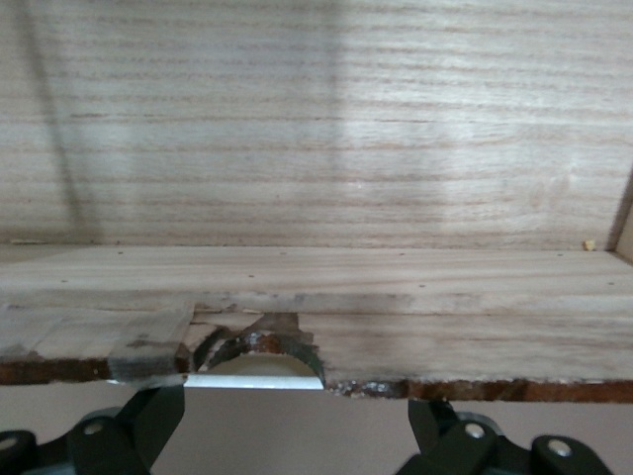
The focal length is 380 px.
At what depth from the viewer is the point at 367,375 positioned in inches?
4.58

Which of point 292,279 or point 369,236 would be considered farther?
point 369,236

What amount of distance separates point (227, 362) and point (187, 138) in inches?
3.49

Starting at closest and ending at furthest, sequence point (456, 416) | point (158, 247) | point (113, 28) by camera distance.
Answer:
point (456, 416) < point (113, 28) < point (158, 247)

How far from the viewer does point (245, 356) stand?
0.13 m

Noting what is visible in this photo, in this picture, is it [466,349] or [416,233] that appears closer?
[466,349]

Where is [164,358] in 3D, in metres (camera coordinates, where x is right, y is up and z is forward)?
(-0.047, -0.036, 0.116)

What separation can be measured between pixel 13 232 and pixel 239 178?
0.10 metres

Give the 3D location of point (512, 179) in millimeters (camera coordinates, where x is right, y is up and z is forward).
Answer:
(81, 26, 160)

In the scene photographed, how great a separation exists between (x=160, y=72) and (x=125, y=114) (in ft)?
0.07

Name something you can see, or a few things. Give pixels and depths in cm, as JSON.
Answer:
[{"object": "handle", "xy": [252, 380], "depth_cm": 13.2}]

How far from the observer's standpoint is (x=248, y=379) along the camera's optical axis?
0.434ft

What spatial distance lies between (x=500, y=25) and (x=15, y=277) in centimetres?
20.4

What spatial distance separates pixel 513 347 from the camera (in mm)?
127

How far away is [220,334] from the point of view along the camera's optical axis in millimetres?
127

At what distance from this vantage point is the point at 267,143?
0.15 meters

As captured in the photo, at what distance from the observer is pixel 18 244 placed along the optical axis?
0.548ft

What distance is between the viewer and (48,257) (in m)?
0.16
